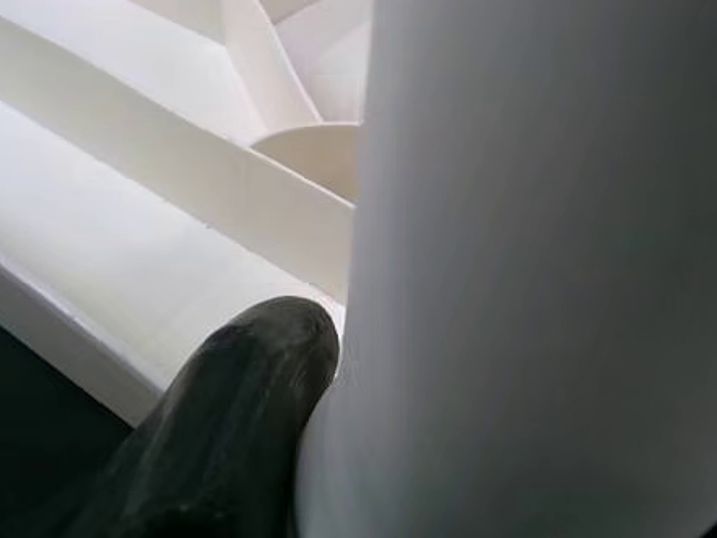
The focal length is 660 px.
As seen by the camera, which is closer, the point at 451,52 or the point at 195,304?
the point at 451,52

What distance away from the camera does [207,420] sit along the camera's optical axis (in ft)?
0.204

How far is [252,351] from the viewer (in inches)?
2.76

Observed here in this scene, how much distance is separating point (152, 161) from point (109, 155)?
0.060 ft

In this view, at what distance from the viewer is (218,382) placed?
0.218 ft

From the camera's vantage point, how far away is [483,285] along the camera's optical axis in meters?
0.053

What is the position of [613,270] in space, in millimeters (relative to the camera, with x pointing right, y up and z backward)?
(19, 0, -48)

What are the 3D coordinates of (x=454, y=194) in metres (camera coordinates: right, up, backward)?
(0.008, 0.006, -0.052)

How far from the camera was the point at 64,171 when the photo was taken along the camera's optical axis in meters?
0.193

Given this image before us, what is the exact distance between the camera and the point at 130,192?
19.0cm

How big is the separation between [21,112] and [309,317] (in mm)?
172

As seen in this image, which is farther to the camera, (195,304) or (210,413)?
(195,304)

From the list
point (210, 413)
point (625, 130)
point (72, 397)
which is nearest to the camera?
point (625, 130)

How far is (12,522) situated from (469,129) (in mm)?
130

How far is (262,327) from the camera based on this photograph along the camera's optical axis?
0.075 metres

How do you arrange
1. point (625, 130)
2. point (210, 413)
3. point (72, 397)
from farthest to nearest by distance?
point (72, 397) → point (210, 413) → point (625, 130)

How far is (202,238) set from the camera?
0.589 ft

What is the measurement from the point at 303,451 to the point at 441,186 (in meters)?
0.034

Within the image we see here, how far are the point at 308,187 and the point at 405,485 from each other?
0.104 m

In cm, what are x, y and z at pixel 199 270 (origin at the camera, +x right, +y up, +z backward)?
(-4.0, 0.0, -17.1)

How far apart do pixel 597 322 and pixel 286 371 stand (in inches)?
1.29

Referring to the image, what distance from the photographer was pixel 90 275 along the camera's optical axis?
6.65 inches

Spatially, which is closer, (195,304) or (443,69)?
(443,69)
